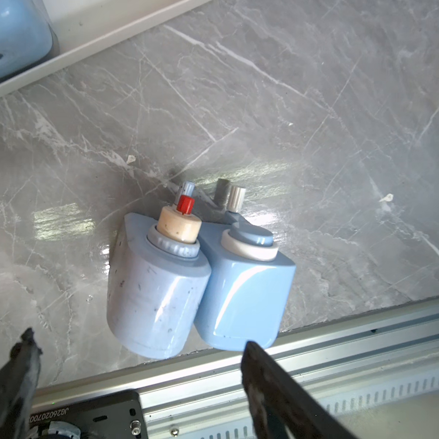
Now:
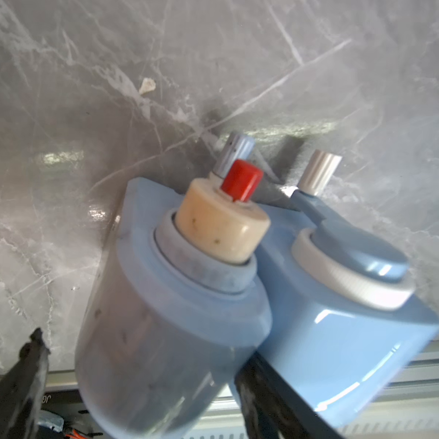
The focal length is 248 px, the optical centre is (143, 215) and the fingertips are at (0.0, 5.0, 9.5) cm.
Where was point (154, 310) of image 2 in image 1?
[152, 267]
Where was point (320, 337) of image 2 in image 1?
[233, 275]
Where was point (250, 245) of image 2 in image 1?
[194, 234]
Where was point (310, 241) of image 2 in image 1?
[227, 234]
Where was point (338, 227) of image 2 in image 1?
[242, 225]
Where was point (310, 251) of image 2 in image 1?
[227, 238]
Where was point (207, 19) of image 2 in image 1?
[160, 124]
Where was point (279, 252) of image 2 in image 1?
[215, 244]
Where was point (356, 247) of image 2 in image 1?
[249, 232]
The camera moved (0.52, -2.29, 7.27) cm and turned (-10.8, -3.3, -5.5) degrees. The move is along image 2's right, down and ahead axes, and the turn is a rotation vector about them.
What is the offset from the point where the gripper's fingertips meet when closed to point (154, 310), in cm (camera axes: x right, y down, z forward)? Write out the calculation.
Same point in image 1: (152, 267)
Lens distortion: small
Corrected for the turn = (152, 267) rotated by (10.8, 3.3, 5.5) degrees = (163, 221)
Parallax in y = 221 - 310 = -89 px
Pixels from centre = 221 - 215 = 6 px
Depth = (focal length * move down - pixels from centre * move ahead) / parallax = (248 * (-2.29) - 6 * 7.27) / (-89) = (-567.92 - 43.62) / (-89) = -611.54 / (-89) = 6.9 cm
Right of the camera = (x - centre x) * depth / focal length = (154 - 143) * 6.9 / 248 = 0.3 cm
Down from the camera = (y - centre y) * depth / focal length = (310 - 215) * 6.9 / 248 = 2.6 cm
From the fingertips = (right, down, depth) - fingertips = (0.3, 2.6, 6.9) - (0.0, 5.0, 9.5) = (0.3, -2.4, -2.6) cm
Would the fingertips close on that exact spot? no
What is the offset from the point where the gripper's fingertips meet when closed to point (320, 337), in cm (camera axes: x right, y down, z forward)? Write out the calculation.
Same point in image 1: (233, 275)
Lens distortion: small
Corrected for the turn = (233, 275) rotated by (10.8, 3.3, 5.5) degrees = (243, 237)
Parallax in y = 237 - 337 = -100 px
Pixels from centre = 237 - 215 = 22 px
Depth = (focal length * move down - pixels from centre * move ahead) / parallax = (248 * (-2.29) - 22 * 7.27) / (-100) = (-567.92 - 159.94) / (-100) = -727.86 / (-100) = 7.3 cm
Right of the camera ~ 5.2 cm
Down from the camera ~ 3.4 cm
From the fingertips = (right, down, depth) - fingertips = (5.2, 3.4, 7.3) - (0.0, 5.0, 9.5) = (5.2, -1.6, -2.2) cm
Would the fingertips close on that exact spot? no
